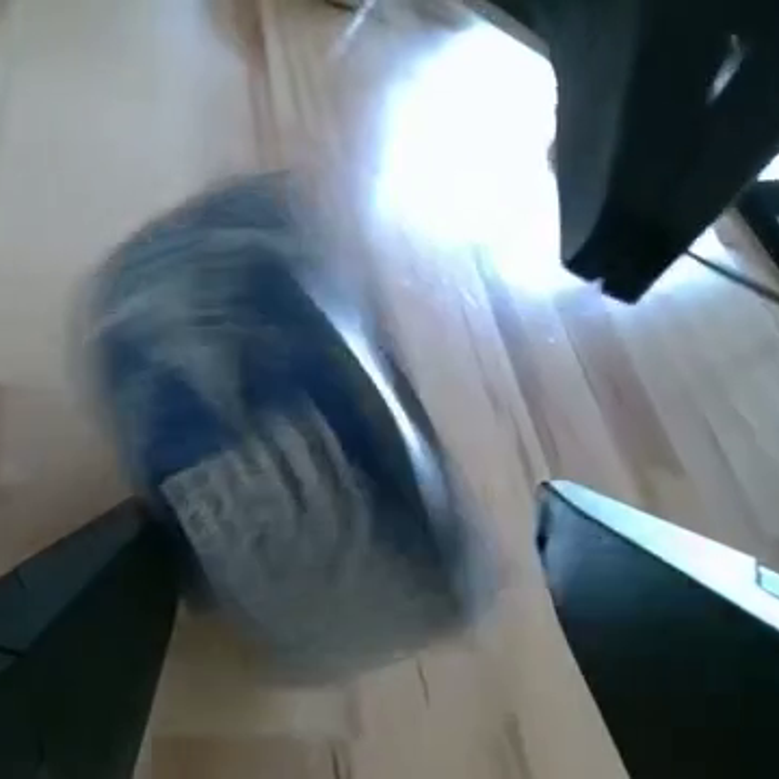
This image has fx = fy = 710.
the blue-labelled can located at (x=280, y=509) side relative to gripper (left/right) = left
